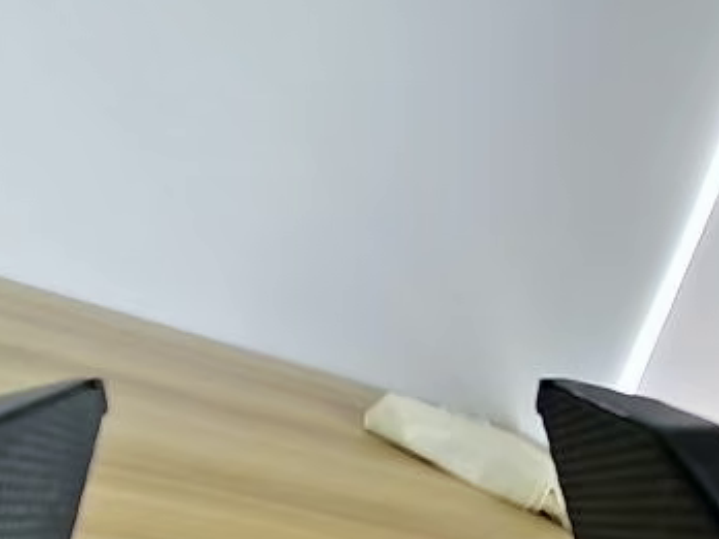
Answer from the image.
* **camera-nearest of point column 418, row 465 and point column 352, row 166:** point column 418, row 465
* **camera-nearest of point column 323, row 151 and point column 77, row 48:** point column 77, row 48
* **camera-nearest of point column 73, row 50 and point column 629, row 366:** point column 73, row 50
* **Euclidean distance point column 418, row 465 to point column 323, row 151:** 32 centimetres
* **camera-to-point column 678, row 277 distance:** 83 centimetres
